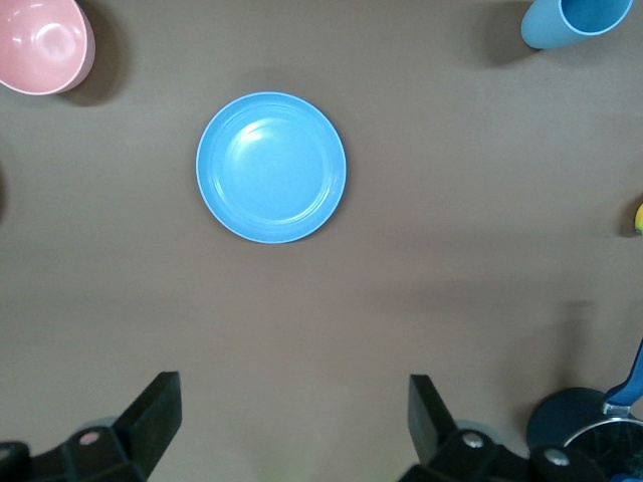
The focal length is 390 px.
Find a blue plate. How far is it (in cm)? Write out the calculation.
Pixel: (272, 167)
Edges: (195, 167), (347, 167)
Size in the image = 347 - 195 = 152 px
Real size: about 20.2 cm
Depth = focal length * real size / size in the image = 390 * 20.2 / 152 = 51.8 cm
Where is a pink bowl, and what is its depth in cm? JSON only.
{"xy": [40, 41], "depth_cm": 49.0}
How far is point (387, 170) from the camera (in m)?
0.537
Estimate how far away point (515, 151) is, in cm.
53.2
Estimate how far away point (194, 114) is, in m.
0.520
